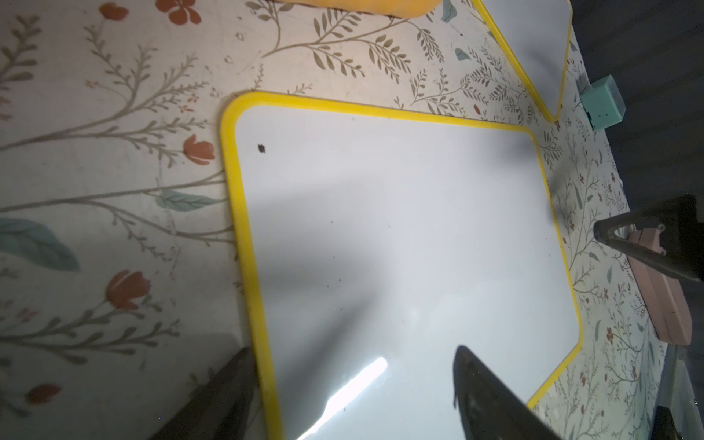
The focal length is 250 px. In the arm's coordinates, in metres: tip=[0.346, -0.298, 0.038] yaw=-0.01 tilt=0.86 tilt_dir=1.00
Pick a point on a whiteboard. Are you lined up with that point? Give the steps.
Whiteboard: at (402, 255)
Where the gripper would land if it went straight down: (325, 346)
Offset right in the image ≈ 0.048 m
Offset up in the image ≈ 0.041 m
Image right, in the arm's axes = (cos(yaw), sin(yaw)) = (cos(-0.01), sin(-0.01)) = (1.000, -0.010)
Image up, in the arm's axes = (-sin(yaw), cos(yaw)) = (0.010, 1.000)
Move = offset right × image right + offset up × image up = 0.048 × (1.000, -0.010) + 0.041 × (0.010, 1.000) = (0.048, 0.041) m
New position = tip + move = (0.346, -0.298) + (0.048, 0.041) = (0.394, -0.257) m
Length of the move = √(0.048² + 0.041²) = 0.063 m
Lined up (within 0.02 m)? 0.063 ≥ 0.02, so no
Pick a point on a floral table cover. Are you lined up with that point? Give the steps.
Floral table cover: at (123, 312)
Where the gripper would land if it went straight down: (325, 346)
Offset right in the image ≈ -0.074 m
Offset up in the image ≈ 0.018 m
Image right, in the arm's axes = (cos(yaw), sin(yaw)) = (cos(-0.01), sin(-0.01)) = (1.000, -0.010)
Image up, in the arm's axes = (-sin(yaw), cos(yaw)) = (0.010, 1.000)
Move = offset right × image right + offset up × image up = -0.074 × (1.000, -0.010) + 0.018 × (0.010, 1.000) = (-0.074, 0.019) m
New position = tip + move = (0.346, -0.298) + (-0.074, 0.019) = (0.272, -0.279) m
Length of the move = √((-0.074)² + 0.019²) = 0.076 m
Lined up (within 0.02 m)? 0.076 ≥ 0.02, so no
